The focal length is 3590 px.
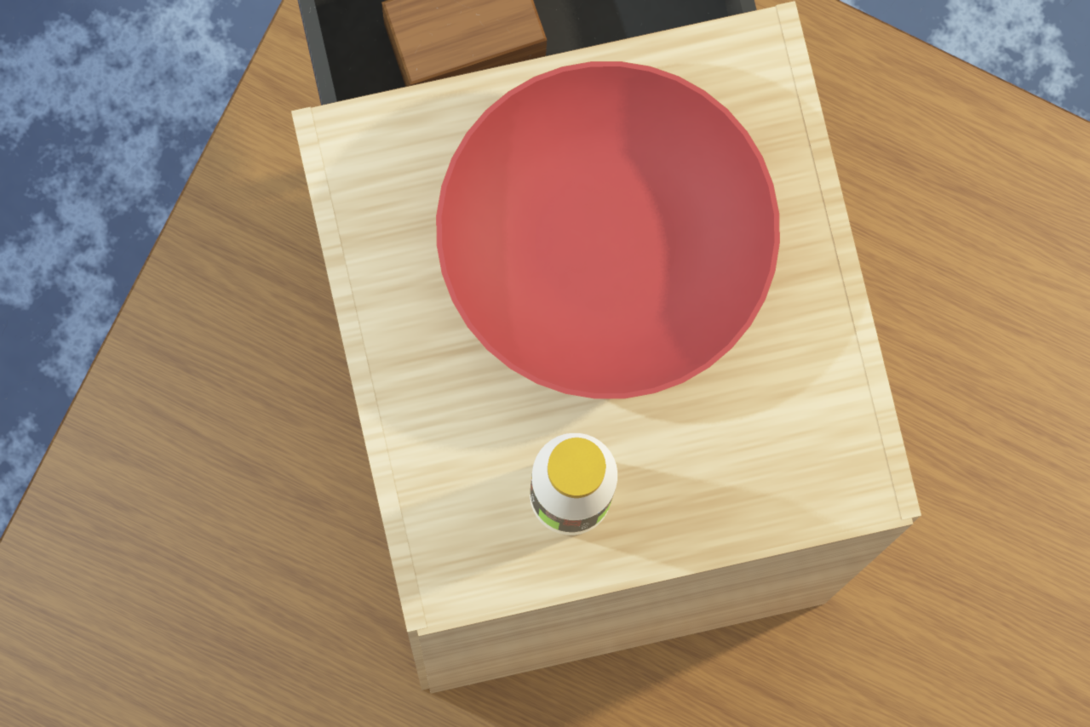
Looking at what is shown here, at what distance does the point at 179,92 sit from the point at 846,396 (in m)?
1.279

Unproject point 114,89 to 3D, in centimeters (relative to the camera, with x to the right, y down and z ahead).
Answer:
(-37.5, -23.8, 312.2)

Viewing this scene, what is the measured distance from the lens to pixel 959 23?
314.5 centimetres

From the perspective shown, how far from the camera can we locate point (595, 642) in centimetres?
231.0

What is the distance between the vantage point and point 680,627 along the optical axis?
2.359m

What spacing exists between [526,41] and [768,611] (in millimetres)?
528

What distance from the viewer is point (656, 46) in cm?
199.4

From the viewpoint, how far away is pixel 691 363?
1.935 m

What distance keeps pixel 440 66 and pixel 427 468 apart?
239 millimetres

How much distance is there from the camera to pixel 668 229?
1.974 m

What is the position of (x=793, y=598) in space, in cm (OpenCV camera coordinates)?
(16.1, 15.3, 233.1)

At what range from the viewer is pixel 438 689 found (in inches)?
94.99

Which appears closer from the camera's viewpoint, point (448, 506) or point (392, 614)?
point (448, 506)

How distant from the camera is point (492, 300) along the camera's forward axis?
76.89 inches

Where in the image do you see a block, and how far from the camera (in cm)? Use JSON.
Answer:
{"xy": [461, 36], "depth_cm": 203.7}

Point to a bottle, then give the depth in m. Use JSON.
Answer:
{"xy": [572, 483], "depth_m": 1.831}

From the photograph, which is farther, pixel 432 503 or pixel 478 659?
pixel 478 659

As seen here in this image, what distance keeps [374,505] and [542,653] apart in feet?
0.706

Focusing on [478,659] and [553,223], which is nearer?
[553,223]
